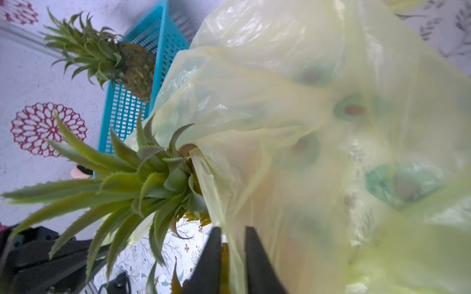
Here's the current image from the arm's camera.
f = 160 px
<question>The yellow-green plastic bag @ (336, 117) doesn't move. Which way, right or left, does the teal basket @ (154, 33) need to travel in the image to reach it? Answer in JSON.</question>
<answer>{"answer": "right"}</answer>
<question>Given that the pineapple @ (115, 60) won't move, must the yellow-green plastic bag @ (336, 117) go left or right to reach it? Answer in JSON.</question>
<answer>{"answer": "left"}</answer>
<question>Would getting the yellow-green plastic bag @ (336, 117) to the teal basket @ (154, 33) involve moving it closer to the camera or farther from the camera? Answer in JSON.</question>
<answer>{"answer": "farther"}</answer>
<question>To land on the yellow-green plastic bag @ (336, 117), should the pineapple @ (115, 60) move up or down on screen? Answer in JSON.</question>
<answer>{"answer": "down"}</answer>
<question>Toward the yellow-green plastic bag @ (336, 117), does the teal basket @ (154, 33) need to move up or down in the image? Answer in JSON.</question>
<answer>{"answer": "down"}</answer>
